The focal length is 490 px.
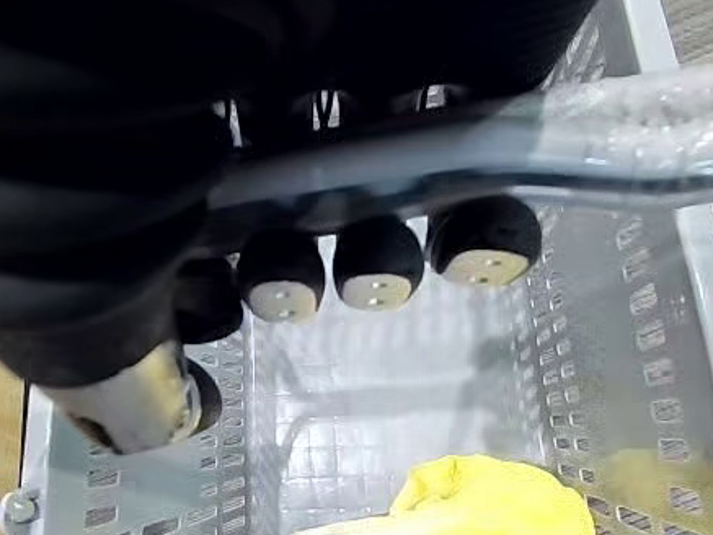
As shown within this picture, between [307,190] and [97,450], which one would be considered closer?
[307,190]

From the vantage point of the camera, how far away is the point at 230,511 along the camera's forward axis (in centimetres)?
30.9

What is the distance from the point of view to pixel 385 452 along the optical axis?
0.34m

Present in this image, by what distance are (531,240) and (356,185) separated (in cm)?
3.2

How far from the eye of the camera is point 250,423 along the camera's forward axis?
0.35 metres

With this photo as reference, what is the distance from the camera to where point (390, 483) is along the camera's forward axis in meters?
0.33

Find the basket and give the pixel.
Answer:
[710, 380]

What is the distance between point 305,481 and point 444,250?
0.979 ft

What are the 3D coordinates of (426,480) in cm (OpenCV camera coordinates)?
(4.1, 12.4, 28.6)

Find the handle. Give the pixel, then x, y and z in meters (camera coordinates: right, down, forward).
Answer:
[650,129], at (0.040, -0.019, 0.078)

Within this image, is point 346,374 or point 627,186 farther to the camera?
point 346,374

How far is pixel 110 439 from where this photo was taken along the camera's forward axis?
0.08m

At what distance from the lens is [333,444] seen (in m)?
0.35

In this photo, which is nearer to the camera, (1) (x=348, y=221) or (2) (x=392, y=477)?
(1) (x=348, y=221)

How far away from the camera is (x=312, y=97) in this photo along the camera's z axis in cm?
8.1

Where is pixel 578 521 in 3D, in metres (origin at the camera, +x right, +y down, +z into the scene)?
(0.106, 0.123, 0.245)

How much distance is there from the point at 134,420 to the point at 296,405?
29.3cm

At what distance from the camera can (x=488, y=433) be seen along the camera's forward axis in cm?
34.0

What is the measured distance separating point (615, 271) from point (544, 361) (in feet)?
0.40
